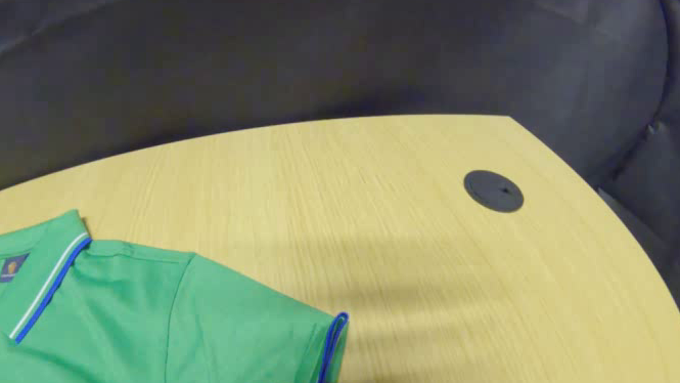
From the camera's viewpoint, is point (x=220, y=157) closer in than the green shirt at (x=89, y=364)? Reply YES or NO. NO
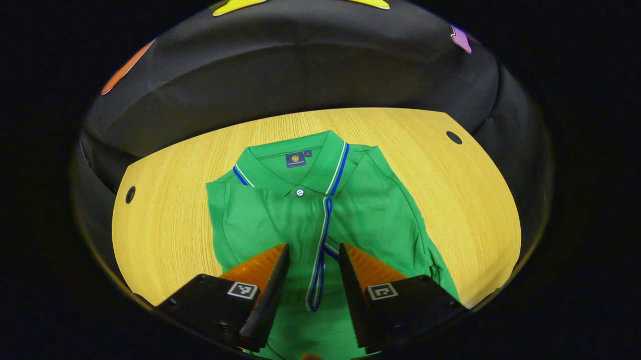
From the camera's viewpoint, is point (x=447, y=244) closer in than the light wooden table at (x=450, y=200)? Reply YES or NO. YES
